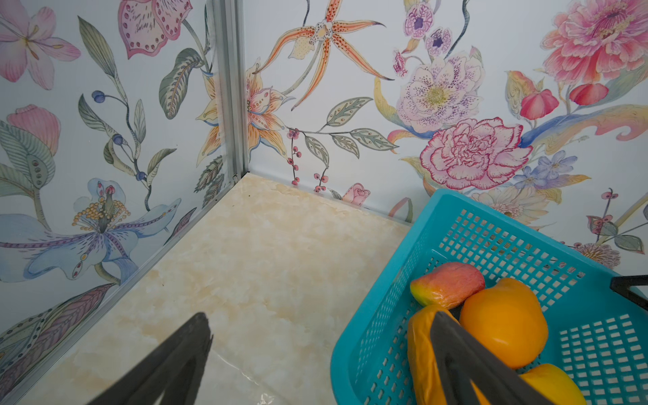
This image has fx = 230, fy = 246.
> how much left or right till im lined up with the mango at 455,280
right: 7 in
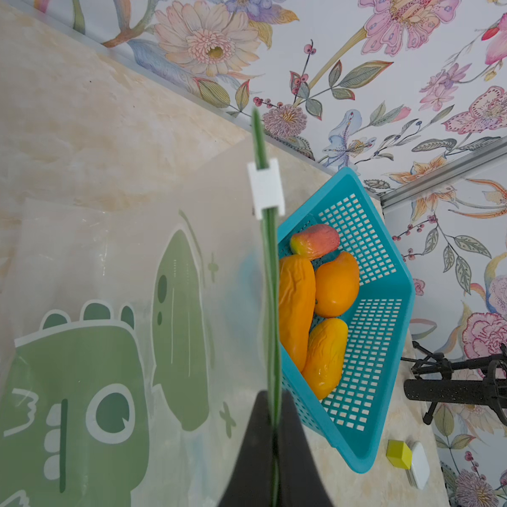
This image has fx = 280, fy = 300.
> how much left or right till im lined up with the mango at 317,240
right: 3 in
